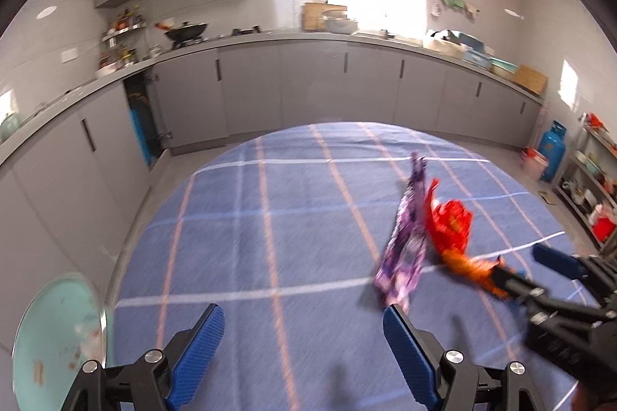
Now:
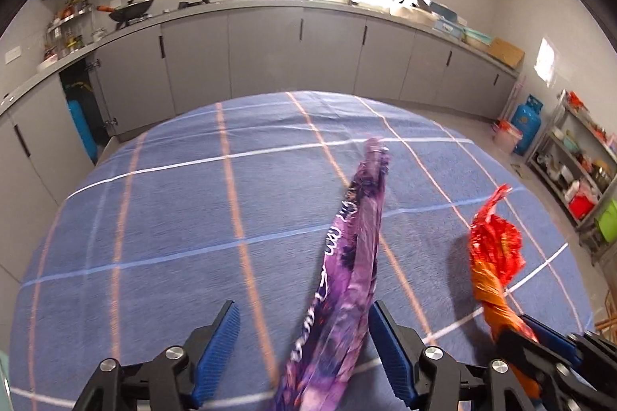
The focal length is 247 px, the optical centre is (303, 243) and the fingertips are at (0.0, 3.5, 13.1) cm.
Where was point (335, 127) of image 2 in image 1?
[396, 149]
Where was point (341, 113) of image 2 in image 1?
[399, 140]
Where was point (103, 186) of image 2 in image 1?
[237, 167]
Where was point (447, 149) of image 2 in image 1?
[469, 165]
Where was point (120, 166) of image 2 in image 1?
[247, 155]
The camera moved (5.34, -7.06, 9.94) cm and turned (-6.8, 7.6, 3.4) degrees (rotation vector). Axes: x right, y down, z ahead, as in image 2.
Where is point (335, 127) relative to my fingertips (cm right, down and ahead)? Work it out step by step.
In image 1: (396, 149)
Lens distortion: too large to triangulate
Depth by eye ≈ 23.1 cm
Right of the camera ≈ 3.3 cm
Down from the camera ≈ -11.9 cm
From the fingertips = (right, down, depth) − fingertips = (3.3, -11.9, 23.1) − (0.0, 3.5, 13.1) = (3.3, -15.4, 10.0) cm
Is that point where the fingertips would close? no
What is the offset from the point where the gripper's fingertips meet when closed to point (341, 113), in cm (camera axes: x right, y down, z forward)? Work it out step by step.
In image 1: (399, 140)
Lens distortion: too large to triangulate
Depth by eye ≈ 24.8 cm
Right of the camera ≈ 4.3 cm
Down from the camera ≈ -14.7 cm
From the fingertips = (right, down, depth) − fingertips = (4.3, -14.7, 24.8) − (0.0, 3.5, 13.1) = (4.3, -18.2, 11.7) cm
Is that point where the fingertips would close? no
